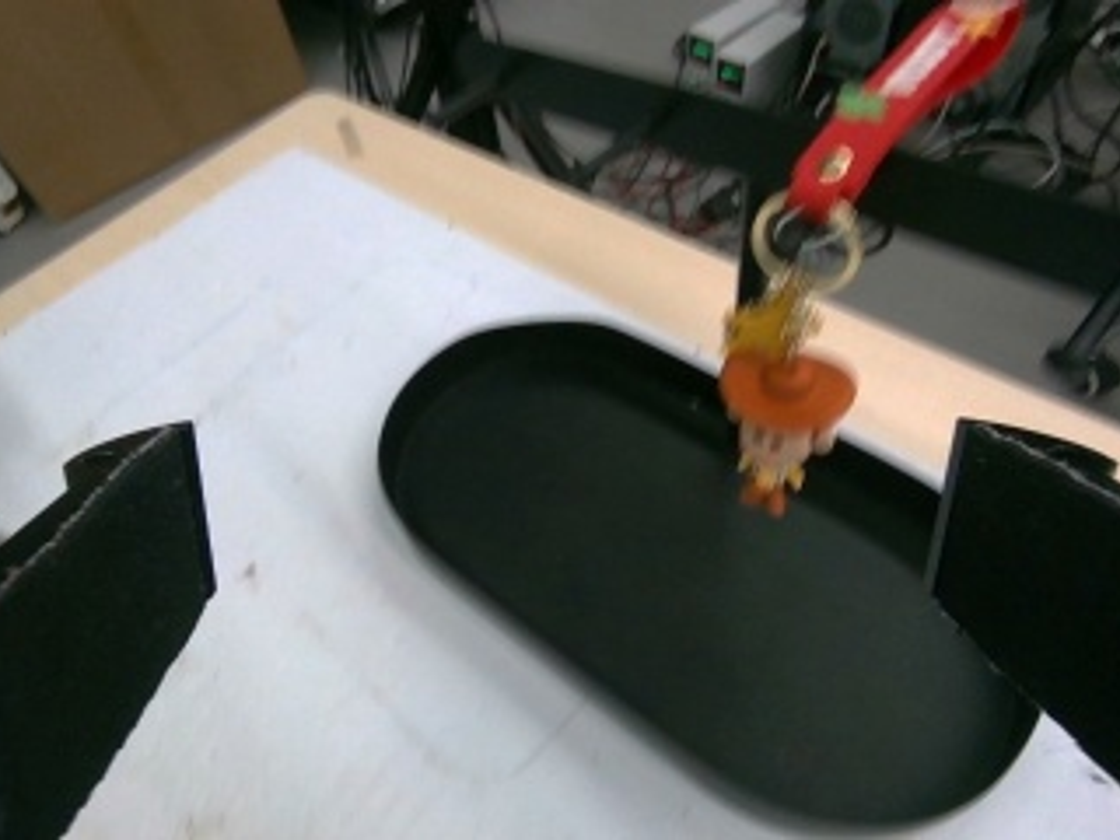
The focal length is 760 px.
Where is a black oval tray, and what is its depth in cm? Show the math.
Pixel: (757, 628)
Edges: (459, 343), (995, 777)
Size in pixels = √((995 - 459)² + (777 - 343)²) = 690 px
Real size ≈ 29.1 cm
Distance = focal length × real size / size in pixels = 760 × 29.1 / 690 = 32.1 cm
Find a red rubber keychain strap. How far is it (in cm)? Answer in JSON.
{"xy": [957, 43], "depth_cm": 20.4}
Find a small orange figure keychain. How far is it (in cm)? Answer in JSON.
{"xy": [789, 390], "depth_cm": 23.5}
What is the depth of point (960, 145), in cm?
138.6
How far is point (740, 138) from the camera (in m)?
0.22
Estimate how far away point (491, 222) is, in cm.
52.6
